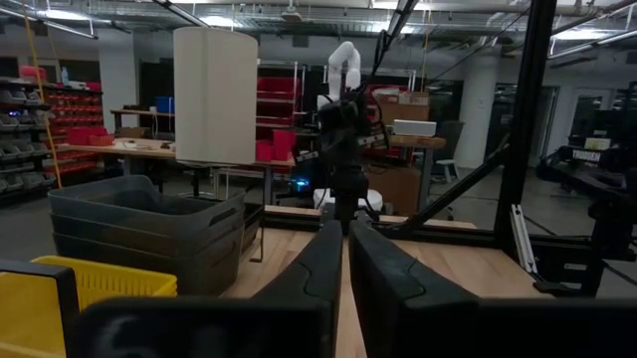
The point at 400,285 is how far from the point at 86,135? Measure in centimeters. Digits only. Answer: 328.1
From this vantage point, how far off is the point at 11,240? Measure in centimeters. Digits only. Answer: 247.5
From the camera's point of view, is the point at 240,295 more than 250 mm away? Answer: yes
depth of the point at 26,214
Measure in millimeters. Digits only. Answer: 3021
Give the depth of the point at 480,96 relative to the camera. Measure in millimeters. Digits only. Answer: 4599
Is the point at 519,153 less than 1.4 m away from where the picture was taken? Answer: yes
